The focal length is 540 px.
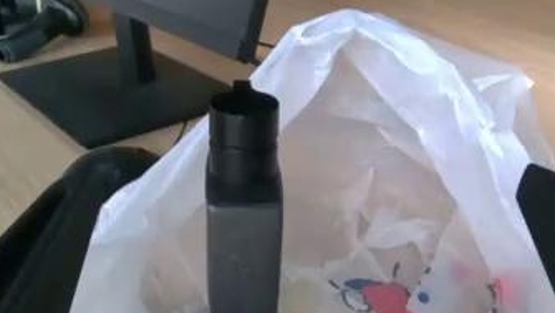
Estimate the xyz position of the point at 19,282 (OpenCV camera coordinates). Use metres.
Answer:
(-0.040, 0.020, 0.082)

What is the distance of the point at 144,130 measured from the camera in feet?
1.623

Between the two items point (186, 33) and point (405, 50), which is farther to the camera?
point (186, 33)

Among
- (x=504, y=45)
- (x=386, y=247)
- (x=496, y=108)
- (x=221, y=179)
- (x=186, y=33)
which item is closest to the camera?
(x=221, y=179)

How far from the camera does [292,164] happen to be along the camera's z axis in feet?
1.222

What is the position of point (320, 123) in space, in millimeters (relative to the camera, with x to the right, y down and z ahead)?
(29, -22, 365)

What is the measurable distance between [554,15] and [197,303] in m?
0.375

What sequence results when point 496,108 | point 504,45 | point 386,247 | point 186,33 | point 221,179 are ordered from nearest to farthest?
point 221,179
point 496,108
point 386,247
point 186,33
point 504,45

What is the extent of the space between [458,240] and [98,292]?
0.716ft

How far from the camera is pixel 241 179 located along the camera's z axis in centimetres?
21.8

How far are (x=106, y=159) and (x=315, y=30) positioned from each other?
0.589 ft

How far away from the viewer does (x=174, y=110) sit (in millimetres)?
525

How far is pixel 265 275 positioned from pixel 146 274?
9.5cm

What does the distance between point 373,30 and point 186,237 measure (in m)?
0.165

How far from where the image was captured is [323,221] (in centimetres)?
37.3

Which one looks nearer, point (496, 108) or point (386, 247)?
point (496, 108)

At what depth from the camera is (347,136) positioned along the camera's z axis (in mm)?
376

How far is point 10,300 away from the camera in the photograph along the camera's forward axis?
78 mm

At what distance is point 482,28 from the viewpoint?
1.659ft

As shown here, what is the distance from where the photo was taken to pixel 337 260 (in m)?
0.343

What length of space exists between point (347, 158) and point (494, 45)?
0.711 ft

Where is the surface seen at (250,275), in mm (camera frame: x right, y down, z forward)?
(-11, 51, 229)

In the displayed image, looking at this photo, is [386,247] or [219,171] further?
[386,247]
